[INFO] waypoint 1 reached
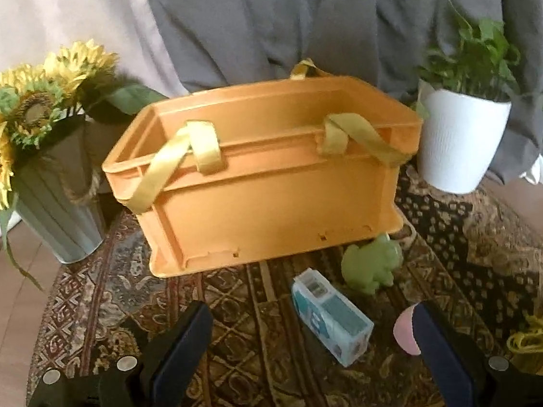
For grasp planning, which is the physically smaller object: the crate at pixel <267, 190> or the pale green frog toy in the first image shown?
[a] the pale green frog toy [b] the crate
[a] the pale green frog toy
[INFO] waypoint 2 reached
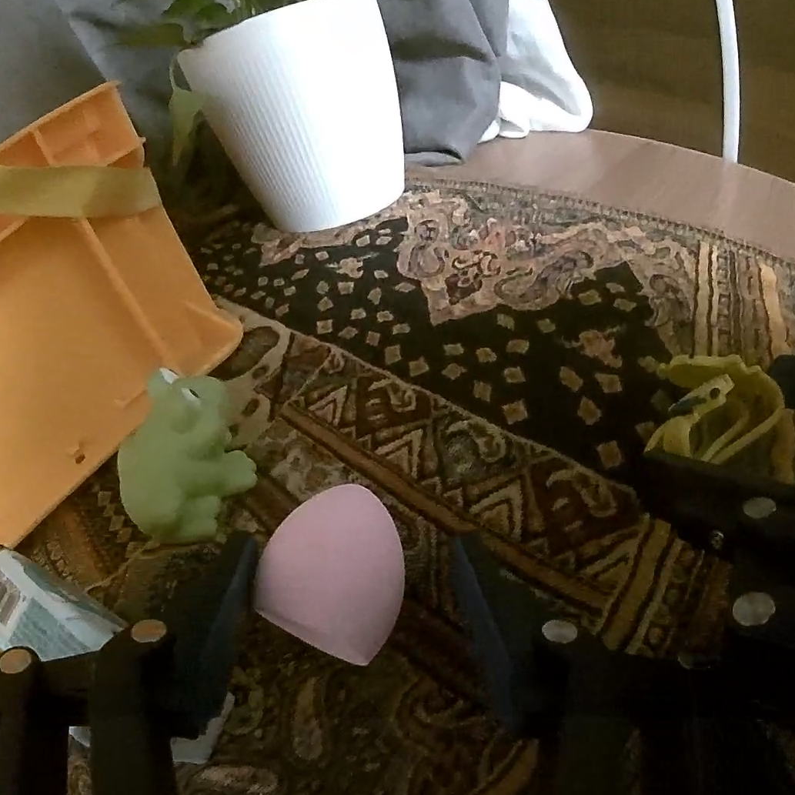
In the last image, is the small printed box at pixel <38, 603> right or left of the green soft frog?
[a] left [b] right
[a] left
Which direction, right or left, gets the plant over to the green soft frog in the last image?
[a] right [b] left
[b] left
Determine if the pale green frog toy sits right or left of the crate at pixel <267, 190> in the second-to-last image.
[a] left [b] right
[b] right
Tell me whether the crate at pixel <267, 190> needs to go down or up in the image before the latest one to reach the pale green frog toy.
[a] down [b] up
[a] down
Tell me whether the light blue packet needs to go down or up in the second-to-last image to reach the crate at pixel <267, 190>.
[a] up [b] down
[a] up
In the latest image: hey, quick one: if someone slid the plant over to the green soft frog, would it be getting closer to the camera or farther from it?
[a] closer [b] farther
[a] closer
